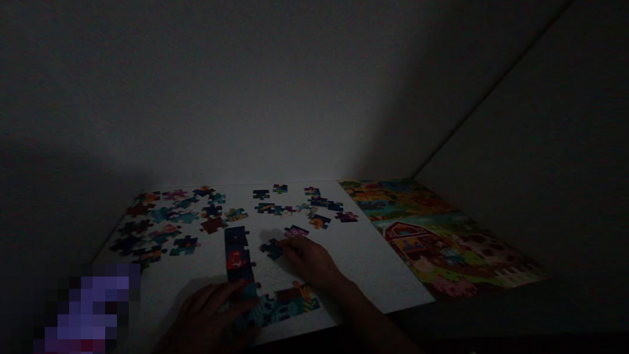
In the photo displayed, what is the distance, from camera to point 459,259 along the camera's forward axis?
0.434 m

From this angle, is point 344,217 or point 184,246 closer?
point 184,246

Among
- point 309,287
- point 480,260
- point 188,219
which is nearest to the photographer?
point 309,287

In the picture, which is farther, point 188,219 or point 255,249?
point 188,219

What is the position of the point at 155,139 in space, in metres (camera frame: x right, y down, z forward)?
(-0.437, -0.138, 0.472)

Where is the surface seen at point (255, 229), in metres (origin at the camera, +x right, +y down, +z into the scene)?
(-0.135, 0.162, 0.397)

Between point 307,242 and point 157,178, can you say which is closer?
point 307,242

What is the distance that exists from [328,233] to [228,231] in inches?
9.03

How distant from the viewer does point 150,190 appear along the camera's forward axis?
0.458 meters

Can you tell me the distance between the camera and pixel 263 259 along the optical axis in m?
0.333

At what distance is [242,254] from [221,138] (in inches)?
17.15

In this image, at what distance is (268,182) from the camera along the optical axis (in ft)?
1.932

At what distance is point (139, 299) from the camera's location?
0.236 m

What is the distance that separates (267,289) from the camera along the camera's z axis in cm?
28.3

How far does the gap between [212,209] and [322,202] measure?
0.982ft

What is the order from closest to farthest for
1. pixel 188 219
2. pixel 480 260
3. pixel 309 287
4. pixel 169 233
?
pixel 309 287 → pixel 169 233 → pixel 188 219 → pixel 480 260

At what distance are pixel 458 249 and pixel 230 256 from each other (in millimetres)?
523

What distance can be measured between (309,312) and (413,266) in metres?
0.248

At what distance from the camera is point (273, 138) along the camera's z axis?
23.17 inches

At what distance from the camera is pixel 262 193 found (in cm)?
52.9

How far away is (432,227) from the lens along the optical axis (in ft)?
1.702

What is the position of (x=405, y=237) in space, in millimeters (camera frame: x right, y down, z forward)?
(218, 199, 462)

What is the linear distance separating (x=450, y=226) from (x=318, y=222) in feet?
1.227
